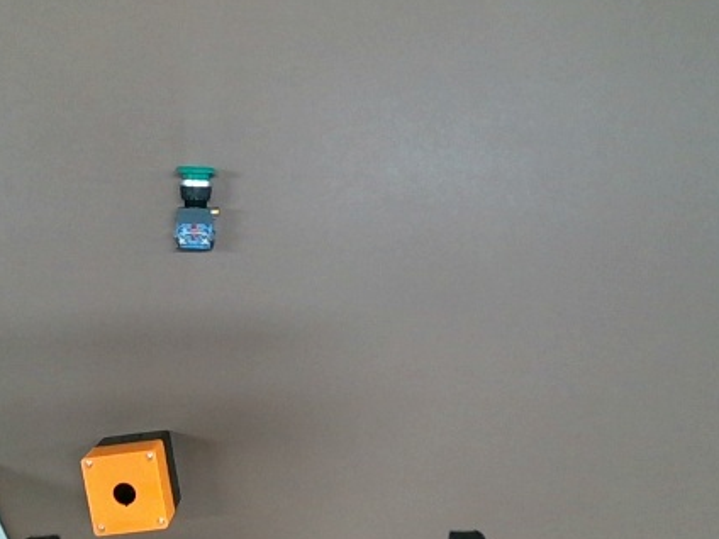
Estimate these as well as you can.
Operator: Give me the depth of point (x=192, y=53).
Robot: about 0.622 metres
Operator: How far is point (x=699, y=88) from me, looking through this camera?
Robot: about 0.653 metres
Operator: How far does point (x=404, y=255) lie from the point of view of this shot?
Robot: about 0.648 metres
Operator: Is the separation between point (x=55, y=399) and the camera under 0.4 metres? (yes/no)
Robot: no
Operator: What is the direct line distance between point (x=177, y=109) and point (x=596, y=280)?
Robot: about 0.438 metres
